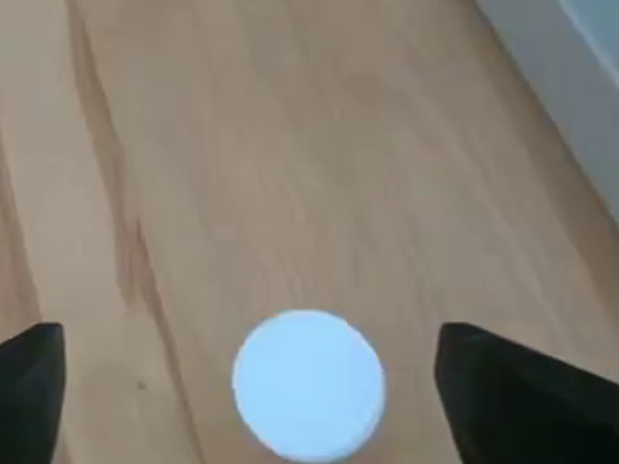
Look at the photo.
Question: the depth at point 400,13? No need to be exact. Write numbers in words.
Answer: twenty-seven centimetres

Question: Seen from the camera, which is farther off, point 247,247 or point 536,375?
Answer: point 247,247

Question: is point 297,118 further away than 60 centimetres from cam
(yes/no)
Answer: no

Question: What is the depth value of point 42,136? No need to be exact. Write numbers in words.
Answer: twenty-six centimetres

